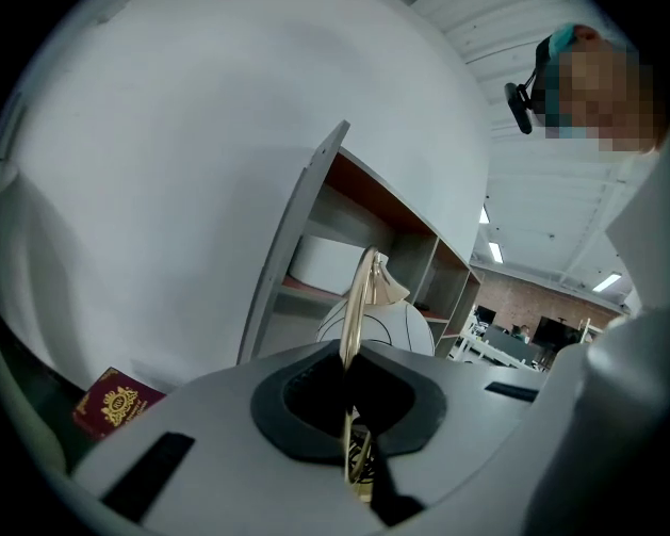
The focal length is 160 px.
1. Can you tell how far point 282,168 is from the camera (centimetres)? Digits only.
29.1
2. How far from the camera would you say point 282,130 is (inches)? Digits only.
10.5
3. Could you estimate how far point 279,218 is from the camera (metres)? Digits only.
0.316
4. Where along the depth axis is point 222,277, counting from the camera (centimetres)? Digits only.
29.2
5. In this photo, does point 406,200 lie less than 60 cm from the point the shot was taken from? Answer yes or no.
yes
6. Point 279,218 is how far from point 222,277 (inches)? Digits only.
6.7
